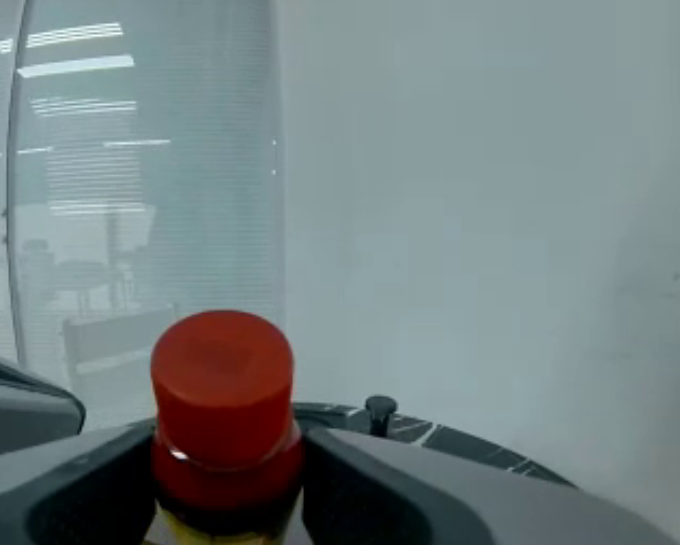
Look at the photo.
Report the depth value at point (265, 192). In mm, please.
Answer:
1209 mm
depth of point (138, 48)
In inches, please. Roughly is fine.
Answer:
37 in
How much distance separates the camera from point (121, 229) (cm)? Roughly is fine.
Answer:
101 cm
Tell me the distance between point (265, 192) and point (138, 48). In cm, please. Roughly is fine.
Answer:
79 cm
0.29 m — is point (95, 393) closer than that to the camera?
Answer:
nope
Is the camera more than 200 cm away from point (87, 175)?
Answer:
nope
